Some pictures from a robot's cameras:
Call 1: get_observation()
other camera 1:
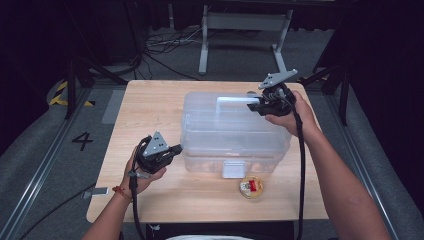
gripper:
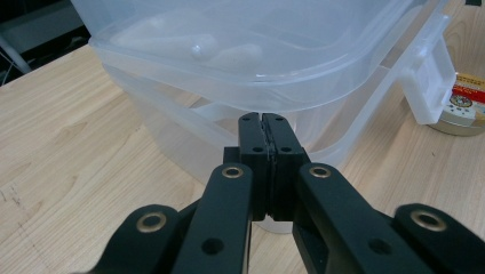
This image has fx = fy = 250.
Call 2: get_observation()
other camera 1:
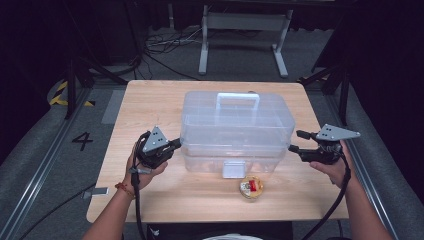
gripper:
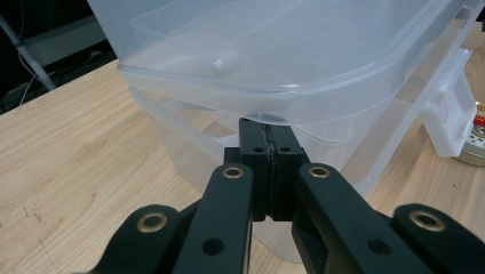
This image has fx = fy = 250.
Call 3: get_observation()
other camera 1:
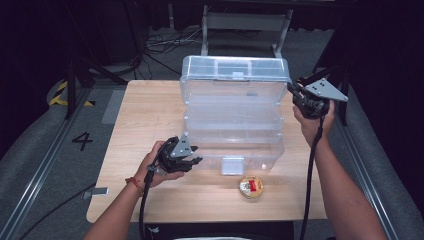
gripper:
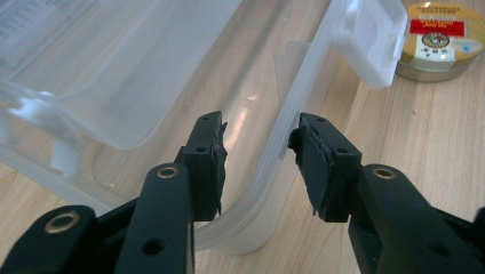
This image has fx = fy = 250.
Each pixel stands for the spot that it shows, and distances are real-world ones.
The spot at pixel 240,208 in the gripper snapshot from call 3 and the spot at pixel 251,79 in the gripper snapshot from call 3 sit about 0.166 m from each other.
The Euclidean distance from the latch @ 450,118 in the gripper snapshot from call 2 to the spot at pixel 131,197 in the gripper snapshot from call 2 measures 0.282 m.
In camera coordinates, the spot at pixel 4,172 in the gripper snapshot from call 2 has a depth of 0.275 m.
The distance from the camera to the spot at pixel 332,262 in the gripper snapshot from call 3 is 0.152 m.
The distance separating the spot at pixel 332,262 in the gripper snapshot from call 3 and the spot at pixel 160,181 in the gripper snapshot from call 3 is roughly 0.130 m.
